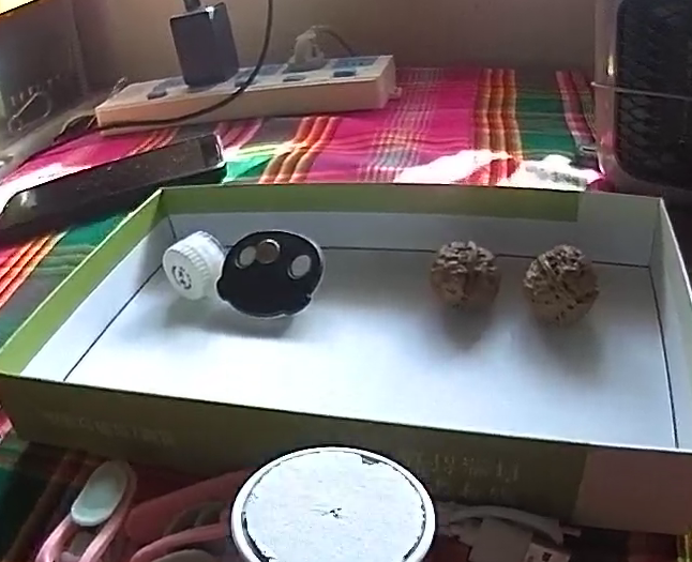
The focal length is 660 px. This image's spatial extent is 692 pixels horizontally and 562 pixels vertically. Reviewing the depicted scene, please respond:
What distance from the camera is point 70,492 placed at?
209mm

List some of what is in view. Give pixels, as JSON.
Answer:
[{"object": "white USB cable", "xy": [517, 546]}]

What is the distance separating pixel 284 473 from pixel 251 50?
2.043 ft

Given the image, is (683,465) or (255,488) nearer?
(255,488)

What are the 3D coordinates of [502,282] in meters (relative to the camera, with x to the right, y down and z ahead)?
(0.067, 0.000, 0.276)

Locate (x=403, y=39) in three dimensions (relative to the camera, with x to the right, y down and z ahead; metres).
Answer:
(0.056, -0.236, 0.609)

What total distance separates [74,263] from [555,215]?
254 millimetres

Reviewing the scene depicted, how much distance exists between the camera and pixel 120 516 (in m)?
0.17

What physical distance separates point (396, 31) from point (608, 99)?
0.34 metres

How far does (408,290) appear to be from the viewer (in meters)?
0.28

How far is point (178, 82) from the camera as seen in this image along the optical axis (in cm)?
56.0

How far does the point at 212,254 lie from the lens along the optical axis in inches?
11.23

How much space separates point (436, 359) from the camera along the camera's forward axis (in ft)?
0.80

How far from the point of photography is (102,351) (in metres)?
0.27

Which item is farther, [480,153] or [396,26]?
[396,26]

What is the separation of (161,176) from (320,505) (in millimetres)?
340

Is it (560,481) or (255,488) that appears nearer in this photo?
(255,488)

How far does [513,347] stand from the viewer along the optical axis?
242mm
